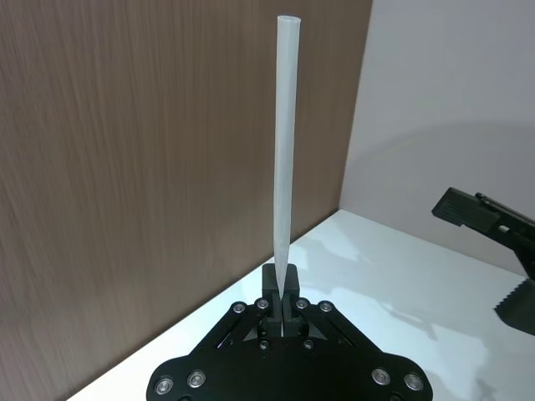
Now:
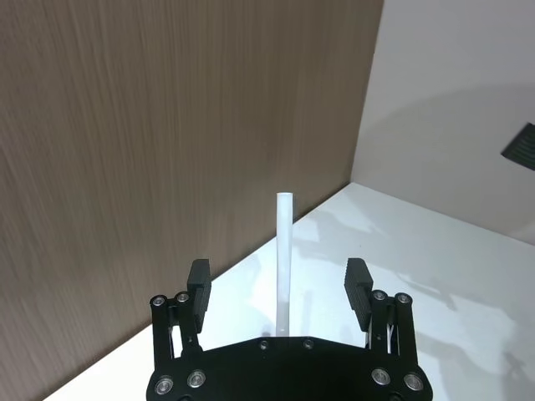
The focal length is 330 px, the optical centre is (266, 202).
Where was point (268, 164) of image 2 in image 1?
[255, 197]
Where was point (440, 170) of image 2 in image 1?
[423, 200]
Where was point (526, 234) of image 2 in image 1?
[507, 262]
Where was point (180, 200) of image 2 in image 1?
[169, 233]
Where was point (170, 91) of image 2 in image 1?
[160, 137]
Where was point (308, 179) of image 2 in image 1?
[297, 208]
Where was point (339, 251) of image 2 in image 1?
[326, 279]
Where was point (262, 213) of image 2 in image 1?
[251, 242]
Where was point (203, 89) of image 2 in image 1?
[191, 134]
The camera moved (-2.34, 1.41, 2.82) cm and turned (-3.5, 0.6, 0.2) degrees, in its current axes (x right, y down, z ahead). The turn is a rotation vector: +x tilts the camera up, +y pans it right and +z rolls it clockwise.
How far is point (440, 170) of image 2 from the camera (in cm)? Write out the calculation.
Same point in image 1: (423, 200)
Lens distortion: small
Without the rotation = (423, 200) rotated by (3.5, -0.6, -0.2) degrees = (419, 179)
Disparity in x = 419 - 440 = -21 px
Pixels from centre = 419 - 266 = 153 px
Depth = (focal length × move right - pixels from centre × move ahead) / disparity = (330 × (-2.34) - 153 × 2.82) / (-21) = (-772.2 - 431.46) / (-21) = -1203.66 / (-21) = 57.3 cm
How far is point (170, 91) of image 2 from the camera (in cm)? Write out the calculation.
Same point in image 1: (160, 137)
Lens distortion: small
Without the rotation = (160, 137) rotated by (3.5, -0.6, -0.2) degrees = (154, 116)
Disparity in y = 116 - 91 = 25 px
Pixels from centre = 116 - 202 = -86 px
Depth = (focal length × move down - pixels from centre × move ahead) / disparity = (330 × 1.41 - (-86) × 2.82) / 25 = (465.3 - (-242.52)) / 25 = 707.82 / 25 = 28.3 cm
